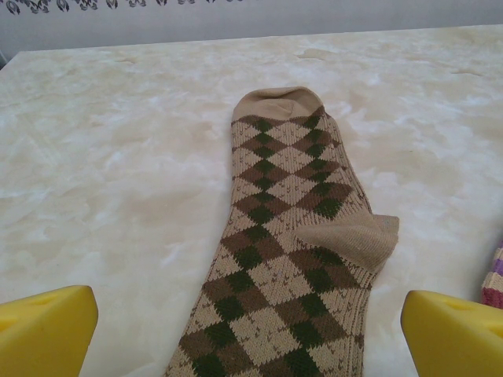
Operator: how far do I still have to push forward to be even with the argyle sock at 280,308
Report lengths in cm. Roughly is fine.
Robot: 4 centimeters along the approach axis.
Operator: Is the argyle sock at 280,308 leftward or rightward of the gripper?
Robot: Right!
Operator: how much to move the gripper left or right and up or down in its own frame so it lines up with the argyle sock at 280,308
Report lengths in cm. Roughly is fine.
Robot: Shift 2 centimeters to the right and 5 centimeters down.
